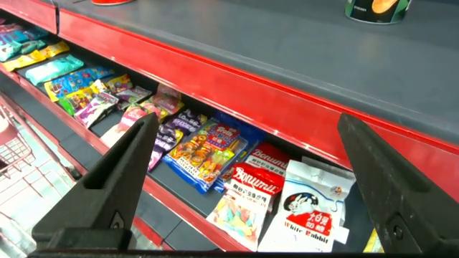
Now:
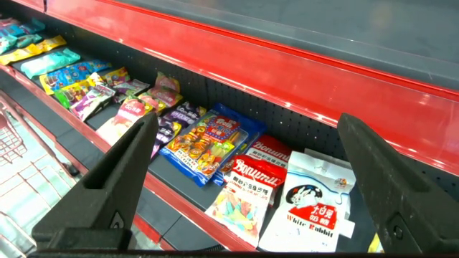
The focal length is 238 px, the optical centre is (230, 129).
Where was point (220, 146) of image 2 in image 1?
[221, 154]
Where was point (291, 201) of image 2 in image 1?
[288, 208]
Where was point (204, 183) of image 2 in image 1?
[205, 190]
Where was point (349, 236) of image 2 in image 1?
[344, 242]
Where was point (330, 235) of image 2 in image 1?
[326, 241]
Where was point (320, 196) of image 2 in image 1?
[316, 203]
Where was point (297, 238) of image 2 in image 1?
[294, 244]
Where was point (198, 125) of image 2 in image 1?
[199, 133]
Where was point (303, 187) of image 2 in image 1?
[300, 195]
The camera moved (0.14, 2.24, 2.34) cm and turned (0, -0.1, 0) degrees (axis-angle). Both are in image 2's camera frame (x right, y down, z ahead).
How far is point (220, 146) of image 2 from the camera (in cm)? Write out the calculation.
Same point in image 1: (221, 154)
Lens distortion: small
Corrected for the turn = (221, 154) rotated by (0, 0.1, 0) degrees = (221, 154)
Parallax in y = 154 - 146 = 8 px, too small to triangulate
Depth ≈ 61.0 cm
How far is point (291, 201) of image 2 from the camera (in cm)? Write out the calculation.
Same point in image 1: (288, 208)
Lens distortion: small
Corrected for the turn = (288, 208) rotated by (0, 0.1, 0) degrees = (288, 208)
Parallax in y = 208 - 201 = 7 px, too small to triangulate
Depth ≈ 48.1 cm
